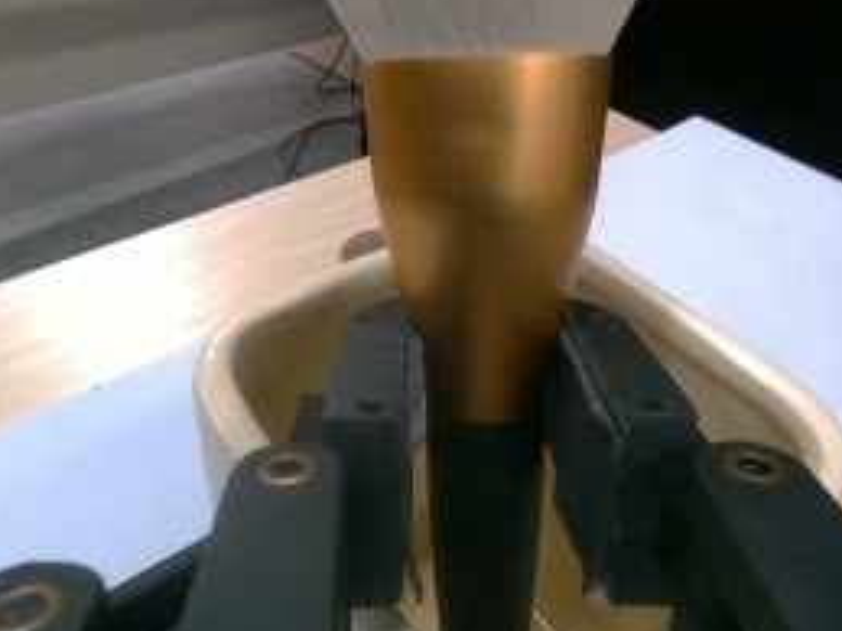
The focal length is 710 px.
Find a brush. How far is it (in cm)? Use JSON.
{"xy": [482, 8], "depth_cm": 6.8}
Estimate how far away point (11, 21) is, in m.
1.158
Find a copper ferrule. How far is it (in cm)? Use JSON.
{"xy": [486, 125], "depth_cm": 7.1}
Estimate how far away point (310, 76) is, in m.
2.022
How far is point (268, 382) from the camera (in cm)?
10.2
